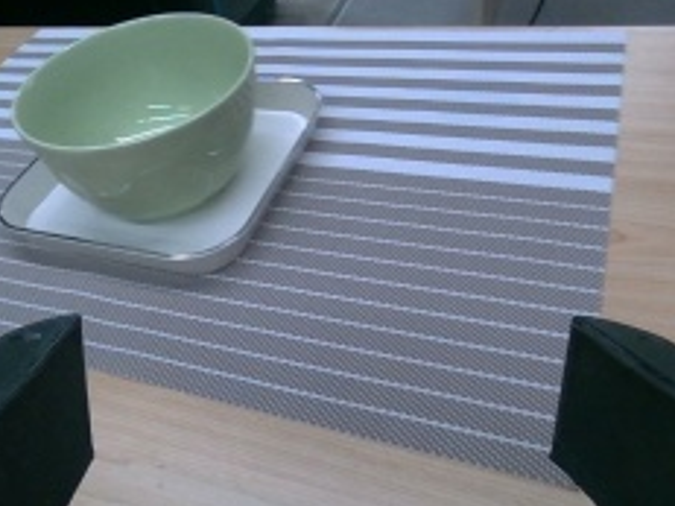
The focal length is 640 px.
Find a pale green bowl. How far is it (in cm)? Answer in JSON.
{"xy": [135, 100], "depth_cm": 36.1}
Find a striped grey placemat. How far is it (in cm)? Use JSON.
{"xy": [378, 329], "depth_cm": 26.5}
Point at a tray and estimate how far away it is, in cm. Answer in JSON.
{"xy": [62, 229], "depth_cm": 34.5}
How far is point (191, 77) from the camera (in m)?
0.353
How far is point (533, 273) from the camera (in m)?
0.269
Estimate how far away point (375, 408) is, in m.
0.242
